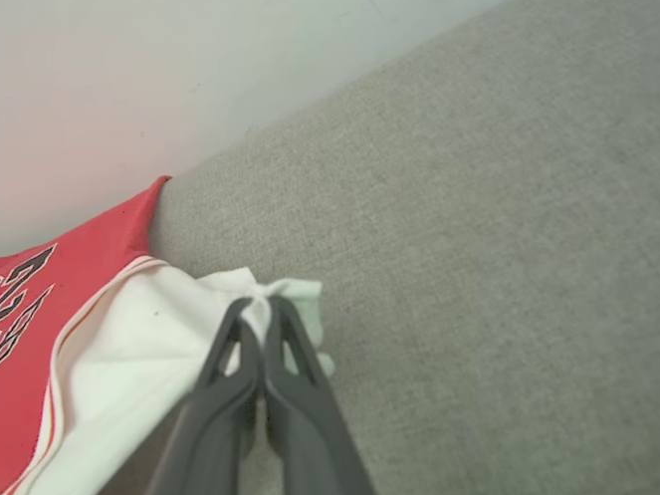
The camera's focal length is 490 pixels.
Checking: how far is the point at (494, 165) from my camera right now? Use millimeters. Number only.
212
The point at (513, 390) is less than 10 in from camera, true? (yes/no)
yes
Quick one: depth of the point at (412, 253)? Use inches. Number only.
7.8
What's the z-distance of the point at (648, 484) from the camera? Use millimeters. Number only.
128
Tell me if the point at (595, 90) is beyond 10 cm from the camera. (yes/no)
yes
